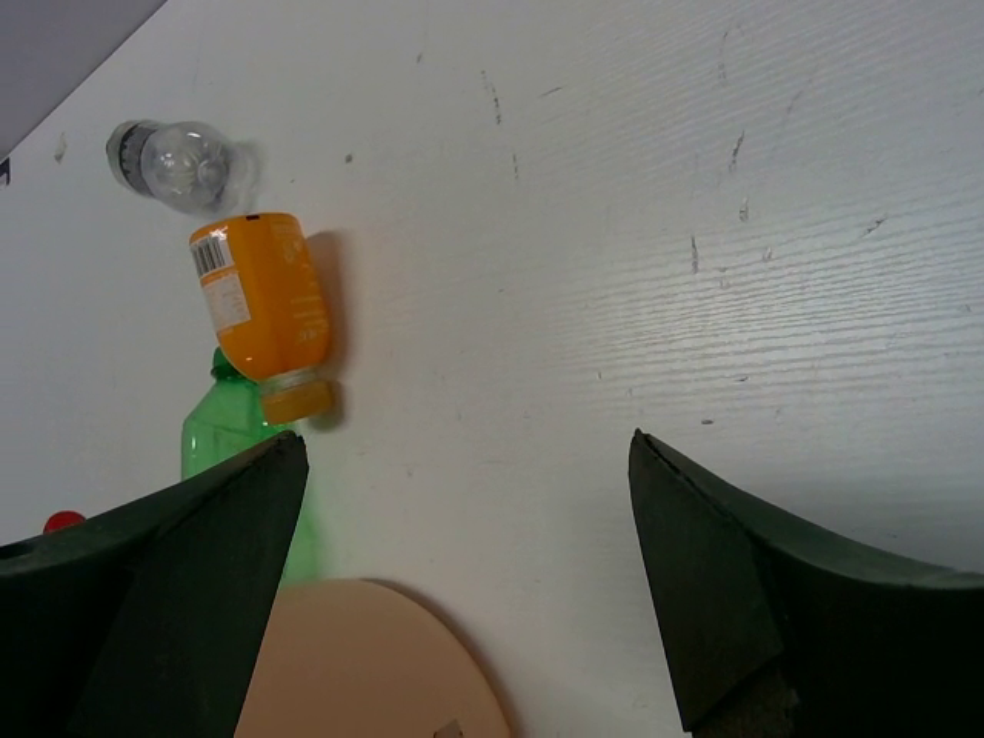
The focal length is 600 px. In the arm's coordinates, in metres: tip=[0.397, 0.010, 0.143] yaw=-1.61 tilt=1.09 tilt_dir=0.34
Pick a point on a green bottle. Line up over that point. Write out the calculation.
Green bottle: at (226, 423)
Going straight down, the gripper lands at: (657, 439)
Gap right in the image ≈ -0.271 m
Gap up in the image ≈ 0.006 m
Image right, in the arm's axes = (cos(yaw), sin(yaw)) = (cos(-1.61), sin(-1.61)) = (-0.039, -0.999)
Image up, in the arm's axes = (-sin(yaw), cos(yaw)) = (0.999, -0.039)
Move = gap right × image right + gap up × image up = -0.271 × (-0.039, -0.999) + 0.006 × (0.999, -0.039) = (0.017, 0.270) m
New position = tip + move = (0.397, 0.010) + (0.017, 0.270) = (0.414, 0.280) m
Distance to move = √(0.017² + 0.270²) = 0.271 m
Lined up before the move (within 0.02 m)? 0.271 ≥ 0.02, so no
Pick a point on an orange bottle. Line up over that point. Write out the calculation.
Orange bottle: at (257, 277)
Going straight down, the gripper lands at: (657, 439)
Gap right in the image ≈ -0.204 m
Gap up in the image ≈ 0.087 m
Image right, in the arm's axes = (cos(yaw), sin(yaw)) = (cos(-1.61), sin(-1.61)) = (-0.039, -0.999)
Image up, in the arm's axes = (-sin(yaw), cos(yaw)) = (0.999, -0.039)
Move = gap right × image right + gap up × image up = -0.204 × (-0.039, -0.999) + 0.087 × (0.999, -0.039) = (0.095, 0.200) m
New position = tip + move = (0.397, 0.010) + (0.095, 0.200) = (0.492, 0.210) m
Distance to move = √(0.095² + 0.200²) = 0.221 m
Lined up before the move (within 0.02 m)? 0.221 ≥ 0.02, so no
